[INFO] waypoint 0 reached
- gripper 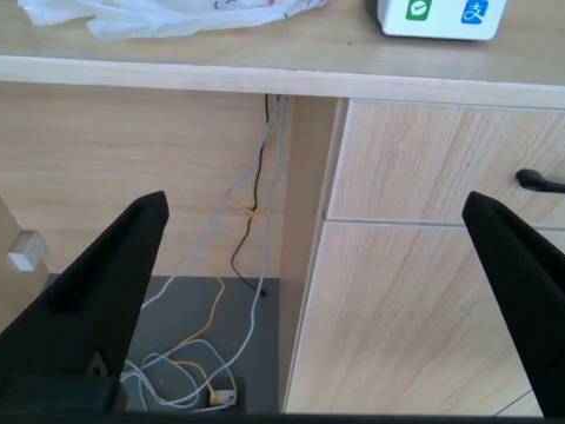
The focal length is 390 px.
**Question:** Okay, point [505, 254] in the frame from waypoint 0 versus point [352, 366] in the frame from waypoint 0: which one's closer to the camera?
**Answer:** Point [505, 254] in the frame from waypoint 0.

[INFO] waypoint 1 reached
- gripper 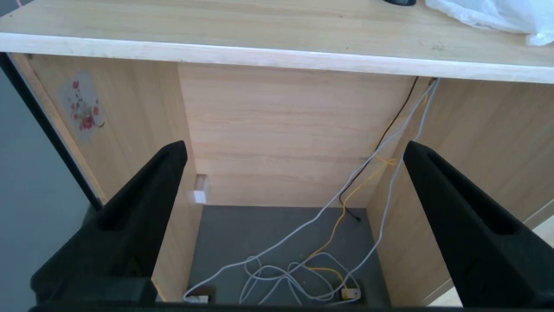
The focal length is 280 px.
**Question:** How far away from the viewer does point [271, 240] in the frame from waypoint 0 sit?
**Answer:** 110.3 cm.

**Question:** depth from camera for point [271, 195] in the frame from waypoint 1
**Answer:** 119.4 cm.

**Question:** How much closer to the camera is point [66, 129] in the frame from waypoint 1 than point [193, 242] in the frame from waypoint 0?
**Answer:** 73.2 cm.

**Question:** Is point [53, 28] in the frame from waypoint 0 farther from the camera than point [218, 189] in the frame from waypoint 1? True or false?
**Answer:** False.

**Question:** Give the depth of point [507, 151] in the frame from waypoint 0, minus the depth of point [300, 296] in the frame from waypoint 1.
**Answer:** -72.1 cm.

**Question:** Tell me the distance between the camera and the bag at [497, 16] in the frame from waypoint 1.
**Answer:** 34.2 cm.

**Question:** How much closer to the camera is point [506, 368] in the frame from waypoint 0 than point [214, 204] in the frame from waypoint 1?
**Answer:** 57.7 cm.

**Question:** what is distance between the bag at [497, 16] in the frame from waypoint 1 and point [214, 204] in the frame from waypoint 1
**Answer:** 108.9 cm.

